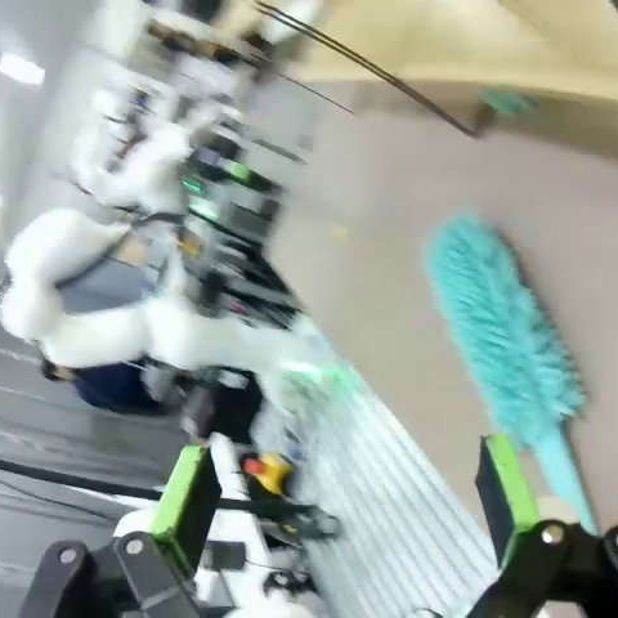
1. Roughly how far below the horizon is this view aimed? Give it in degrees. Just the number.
27
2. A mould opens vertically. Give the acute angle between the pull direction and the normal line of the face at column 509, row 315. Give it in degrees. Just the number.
12
